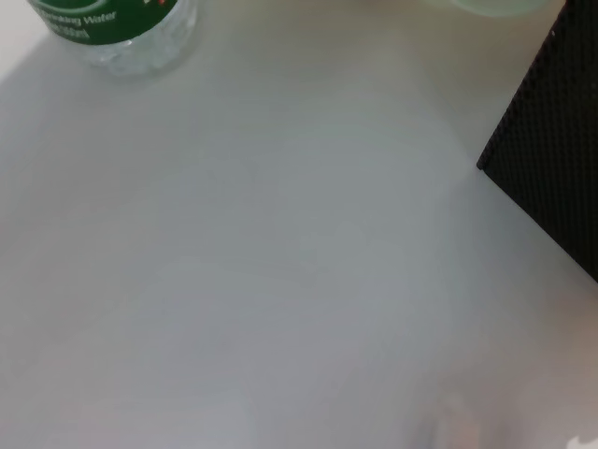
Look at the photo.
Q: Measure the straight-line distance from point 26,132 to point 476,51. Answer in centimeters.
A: around 18.6cm
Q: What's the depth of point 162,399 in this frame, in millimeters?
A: around 200mm
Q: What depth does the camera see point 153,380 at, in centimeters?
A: around 20.2cm
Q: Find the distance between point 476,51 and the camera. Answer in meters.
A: around 0.231m
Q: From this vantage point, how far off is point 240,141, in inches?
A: around 8.9in
